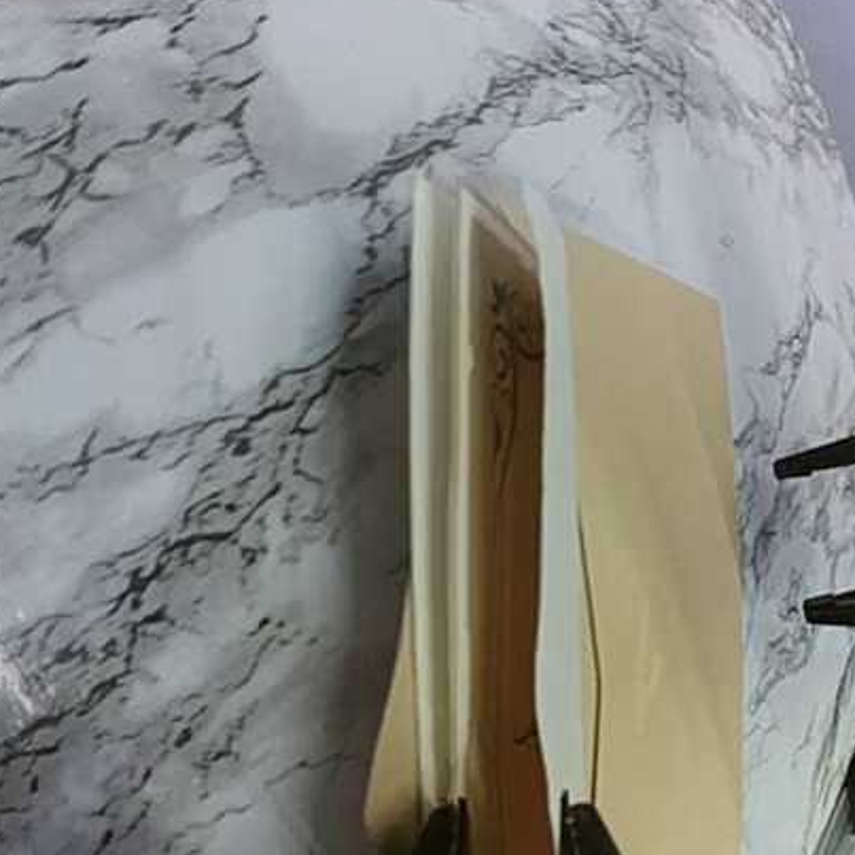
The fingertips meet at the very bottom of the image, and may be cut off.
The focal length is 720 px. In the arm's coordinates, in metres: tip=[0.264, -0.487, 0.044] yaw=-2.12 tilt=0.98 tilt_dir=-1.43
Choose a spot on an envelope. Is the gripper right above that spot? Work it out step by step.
Envelope: at (569, 669)
Spot straight below the gripper: (373, 785)
Error right in the picture ≈ 0.048 m
Error up in the picture ≈ 0.016 m
Picture right, in the arm's axes = (cos(yaw), sin(yaw)) = (cos(-2.12), sin(-2.12)) = (-0.522, -0.853)
Picture up, in the arm's axes = (-sin(yaw), cos(yaw)) = (0.853, -0.522)
Move = error right × picture right + error up × picture up = 0.048 × (-0.522, -0.853) + 0.016 × (0.853, -0.522) = (-0.011, -0.049) m
New position = tip + move = (0.264, -0.487) + (-0.011, -0.049) = (0.253, -0.536) m
Distance to move = √((-0.011)² + (-0.049)²) = 0.050 m
Lined up (within 0.02 m)? 0.050 ≥ 0.02, so no
